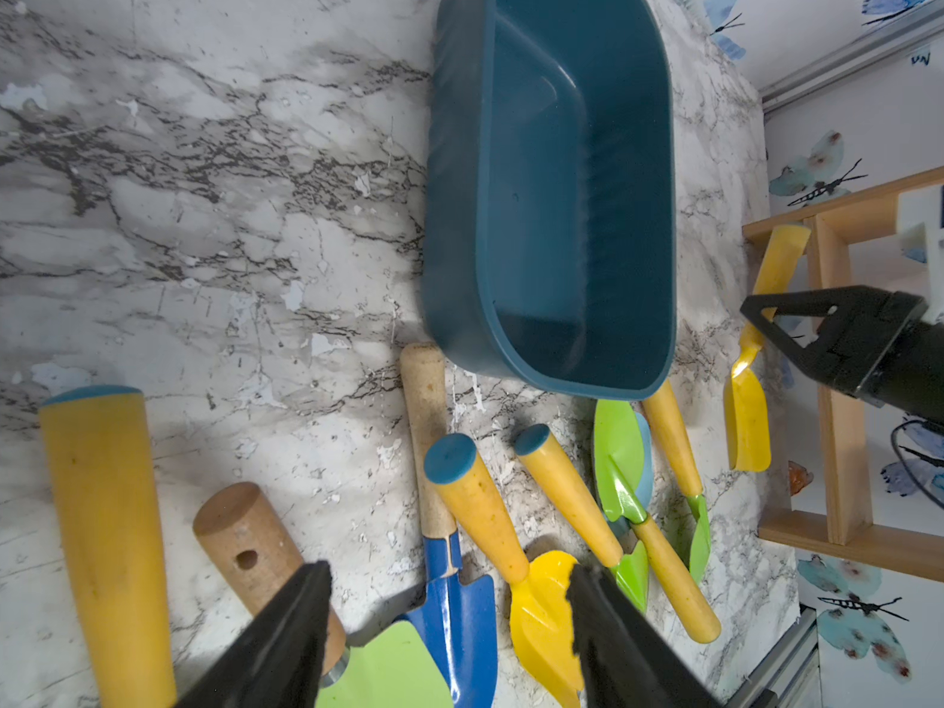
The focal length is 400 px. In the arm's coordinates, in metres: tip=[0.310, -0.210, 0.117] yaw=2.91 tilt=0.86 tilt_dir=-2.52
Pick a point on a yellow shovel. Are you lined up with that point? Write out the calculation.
Yellow shovel: at (744, 400)
Where the gripper would land, going straight down: (302, 506)
Error right in the picture: about 0.367 m
Error up in the picture: about 0.052 m
Picture right, in the arm's axes = (cos(yaw), sin(yaw)) = (cos(2.91), sin(2.91)) = (-0.973, 0.230)
Picture up, in the arm's axes = (-sin(yaw), cos(yaw)) = (-0.230, -0.973)
Move = error right * picture right + error up * picture up = 0.367 * (-0.973, 0.230) + 0.052 * (-0.230, -0.973) = (-0.369, 0.034) m
Goal = tip + move = (0.310, -0.210) + (-0.369, 0.034) = (-0.059, -0.176) m
Length of the move = sqrt((-0.369)^2 + 0.034^2) = 0.371 m
Lined up (within 0.02 m)? 0.371 >= 0.02, so no
